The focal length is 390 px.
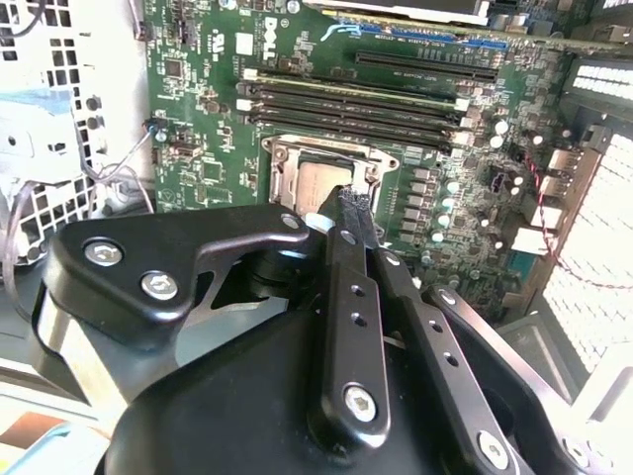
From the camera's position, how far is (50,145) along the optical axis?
23.5 centimetres

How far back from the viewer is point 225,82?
28.2 cm

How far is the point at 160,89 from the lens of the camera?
0.293m

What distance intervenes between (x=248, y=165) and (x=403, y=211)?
124 millimetres

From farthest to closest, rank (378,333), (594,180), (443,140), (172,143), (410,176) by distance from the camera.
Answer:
(172,143)
(410,176)
(443,140)
(594,180)
(378,333)

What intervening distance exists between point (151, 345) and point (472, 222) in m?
0.268

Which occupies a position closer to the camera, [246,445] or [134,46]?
[246,445]

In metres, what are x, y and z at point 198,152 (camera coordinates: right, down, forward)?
(-0.092, -0.065, 0.308)

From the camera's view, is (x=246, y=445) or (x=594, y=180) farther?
(x=594, y=180)

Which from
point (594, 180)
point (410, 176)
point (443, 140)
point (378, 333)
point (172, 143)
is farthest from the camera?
point (172, 143)

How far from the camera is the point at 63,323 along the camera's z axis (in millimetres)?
74

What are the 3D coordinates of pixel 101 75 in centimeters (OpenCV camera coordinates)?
(-17.3, -12.9, 31.3)

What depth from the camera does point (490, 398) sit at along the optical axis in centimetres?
9.6

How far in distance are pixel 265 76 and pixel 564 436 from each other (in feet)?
0.821

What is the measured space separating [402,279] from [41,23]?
304 mm

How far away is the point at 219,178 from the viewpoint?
316 millimetres

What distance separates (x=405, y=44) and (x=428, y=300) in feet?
0.643

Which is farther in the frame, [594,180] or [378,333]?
[594,180]

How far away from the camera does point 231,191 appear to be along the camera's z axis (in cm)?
31.9

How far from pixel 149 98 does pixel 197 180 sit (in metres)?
0.071

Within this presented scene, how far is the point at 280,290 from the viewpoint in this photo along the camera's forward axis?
111mm

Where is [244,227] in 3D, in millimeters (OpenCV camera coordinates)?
(-18, -2, 102)

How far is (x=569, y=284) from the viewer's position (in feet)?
0.778
